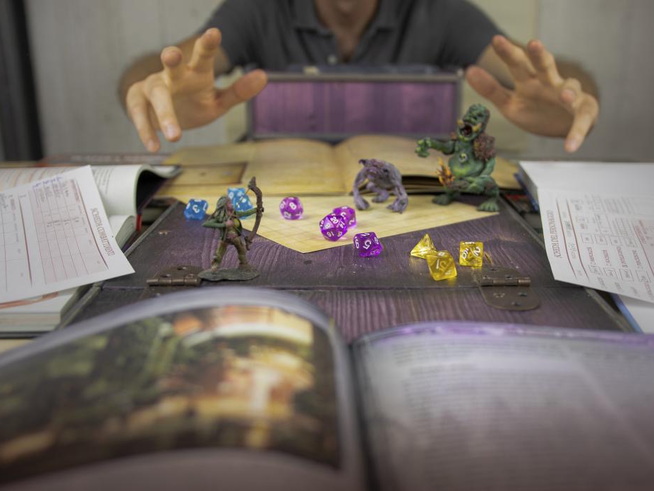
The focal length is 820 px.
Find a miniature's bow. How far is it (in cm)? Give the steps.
Position in the image: (257, 210)
Endpoints: (247, 250), (254, 177)
Apparent size = √((254 − 247)² + (250 − 177)²) = 73 px
Real size ≈ 4.6 cm
Depth = focal length × real size ÷ apparent size = 820 × 4.6 ÷ 73 = 51.7 cm
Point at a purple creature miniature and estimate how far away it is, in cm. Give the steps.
Position in the image: (379, 185)
Endpoints: (359, 172), (407, 202)
Apparent size = √((407 − 359)² + (202 − 172)²) = 57 px
Real size ≈ 4.4 cm
Depth = focal length × real size ÷ apparent size = 820 × 4.4 ÷ 57 = 63.3 cm
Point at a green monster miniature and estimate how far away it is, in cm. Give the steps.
Position in the image: (466, 160)
Endpoints: (470, 107), (479, 209)
Apparent size = √((479 − 470)² + (209 − 107)²) = 102 px
Real size ≈ 8.1 cm
Depth = focal length × real size ÷ apparent size = 820 × 8.1 ÷ 102 = 65.1 cm
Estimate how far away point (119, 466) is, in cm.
33.6
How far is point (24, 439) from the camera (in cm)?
34.9
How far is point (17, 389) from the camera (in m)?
0.374
